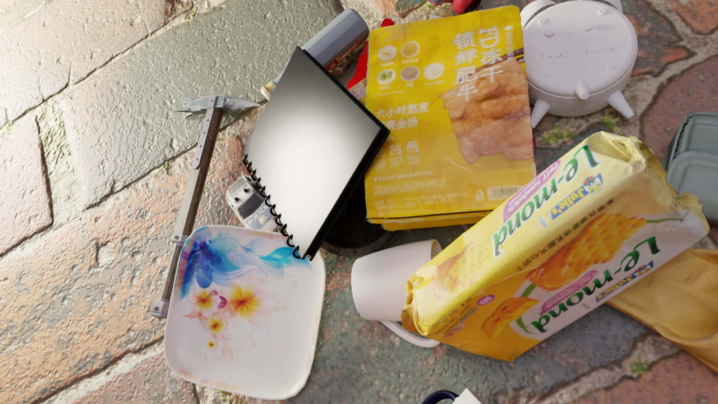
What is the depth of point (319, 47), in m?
0.671
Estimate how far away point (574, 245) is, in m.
0.407
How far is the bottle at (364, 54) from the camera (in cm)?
68.6
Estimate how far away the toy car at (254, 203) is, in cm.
65.1
